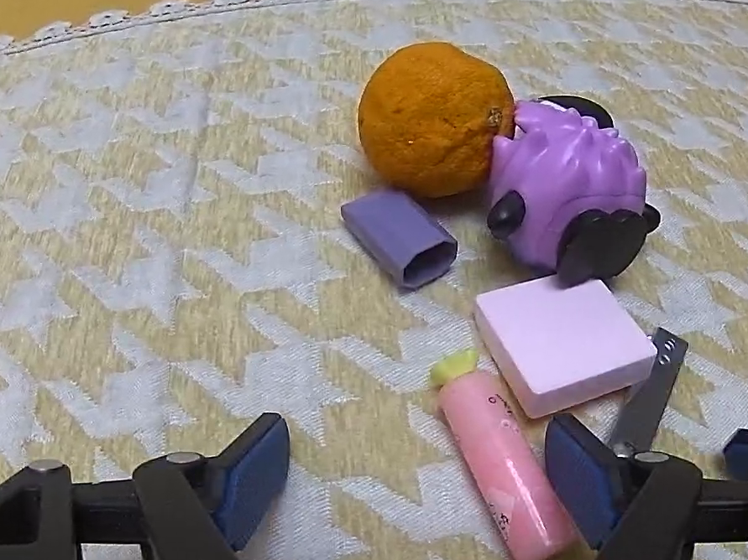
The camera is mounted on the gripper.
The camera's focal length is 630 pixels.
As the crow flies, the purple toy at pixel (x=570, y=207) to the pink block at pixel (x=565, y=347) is 40mm.
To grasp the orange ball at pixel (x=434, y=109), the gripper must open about 46mm.
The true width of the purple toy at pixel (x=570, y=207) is 57mm.
